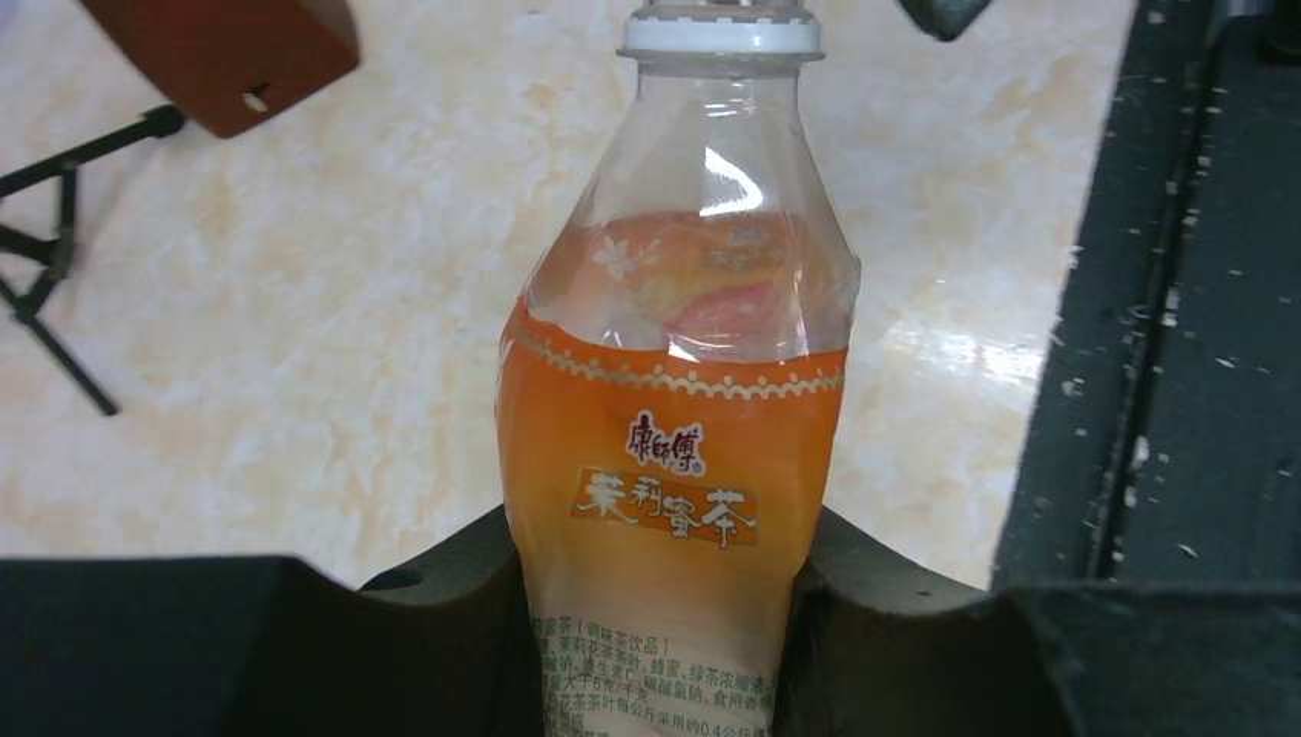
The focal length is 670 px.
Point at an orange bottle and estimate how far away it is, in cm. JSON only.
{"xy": [675, 338], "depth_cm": 7.9}
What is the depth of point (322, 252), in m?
0.366
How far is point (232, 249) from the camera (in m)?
0.380
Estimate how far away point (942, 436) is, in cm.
28.1
